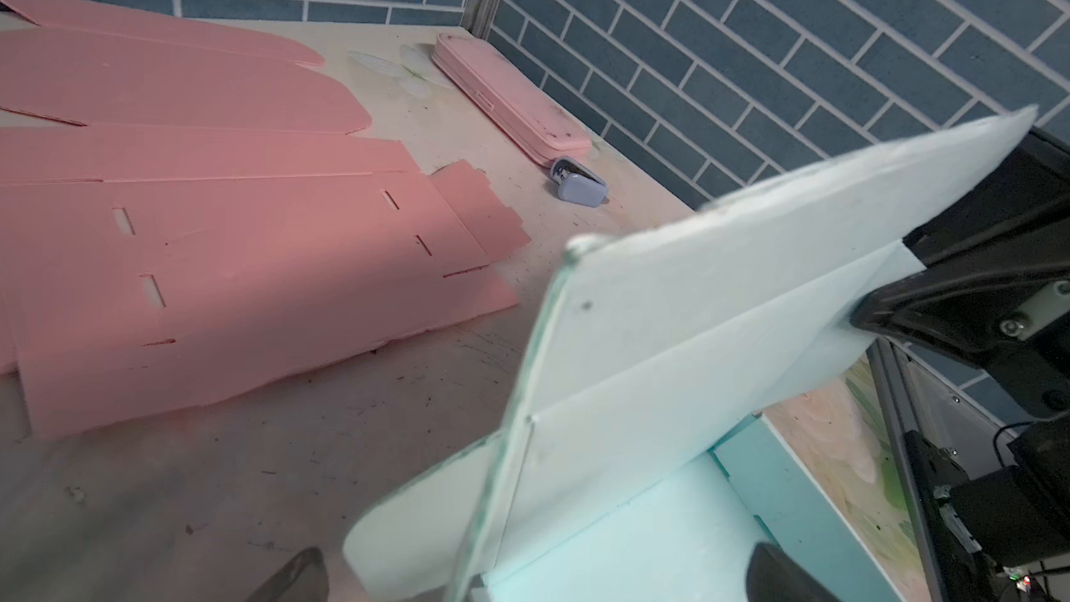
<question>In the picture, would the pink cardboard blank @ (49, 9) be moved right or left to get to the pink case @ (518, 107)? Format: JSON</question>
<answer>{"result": "right"}</answer>
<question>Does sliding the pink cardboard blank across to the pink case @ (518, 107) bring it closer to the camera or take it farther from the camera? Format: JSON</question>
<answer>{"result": "farther"}</answer>
